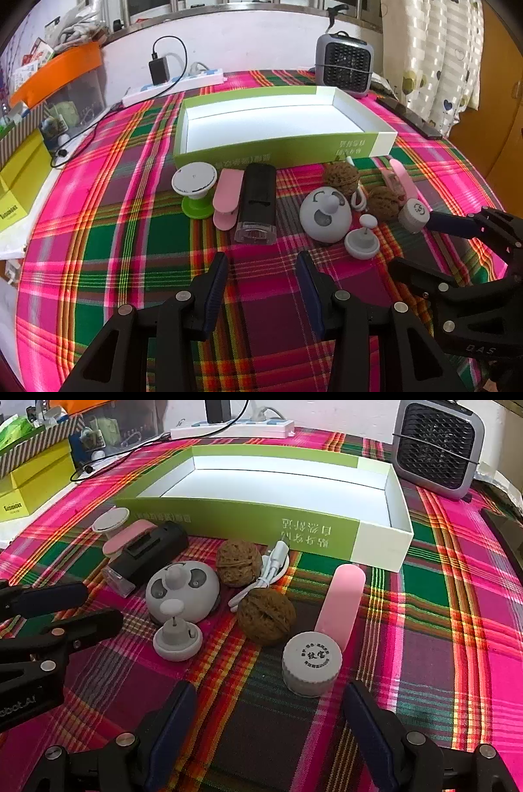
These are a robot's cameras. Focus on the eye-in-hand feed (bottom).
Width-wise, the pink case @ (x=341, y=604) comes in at 18 mm.
